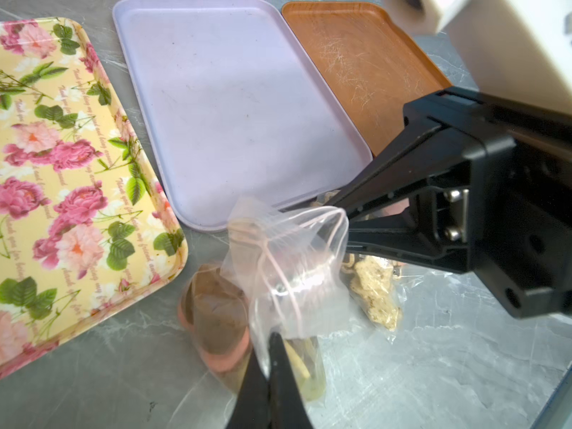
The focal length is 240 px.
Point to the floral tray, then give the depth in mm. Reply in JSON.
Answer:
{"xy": [27, 149], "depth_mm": 183}

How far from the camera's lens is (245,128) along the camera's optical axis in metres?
0.258

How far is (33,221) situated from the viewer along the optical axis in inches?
6.48

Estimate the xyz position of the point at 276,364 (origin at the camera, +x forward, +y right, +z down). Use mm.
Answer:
(76, -3, 44)

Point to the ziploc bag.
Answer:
(290, 267)

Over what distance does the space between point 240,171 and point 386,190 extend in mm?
153

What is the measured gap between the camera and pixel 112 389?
0.146m

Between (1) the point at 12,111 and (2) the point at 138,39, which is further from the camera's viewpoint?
(2) the point at 138,39

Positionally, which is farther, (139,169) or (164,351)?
(139,169)

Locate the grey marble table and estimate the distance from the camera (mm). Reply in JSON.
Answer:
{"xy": [101, 371], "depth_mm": 148}

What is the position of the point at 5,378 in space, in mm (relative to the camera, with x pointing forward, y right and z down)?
(133, -168, 92)

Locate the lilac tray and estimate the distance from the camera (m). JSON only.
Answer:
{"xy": [231, 111], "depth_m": 0.262}

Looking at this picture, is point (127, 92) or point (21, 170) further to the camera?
point (127, 92)

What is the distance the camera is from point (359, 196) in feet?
0.412

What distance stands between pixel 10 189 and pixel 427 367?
35.8 cm

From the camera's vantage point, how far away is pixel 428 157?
0.111 m

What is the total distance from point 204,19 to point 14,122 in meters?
0.248

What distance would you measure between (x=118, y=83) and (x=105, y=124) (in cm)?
5.6

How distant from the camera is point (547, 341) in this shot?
25.7 cm

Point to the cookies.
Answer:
(217, 316)

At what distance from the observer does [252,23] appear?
1.114 feet

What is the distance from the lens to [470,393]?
0.699ft

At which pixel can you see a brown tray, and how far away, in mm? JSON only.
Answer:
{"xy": [361, 63], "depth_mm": 369}
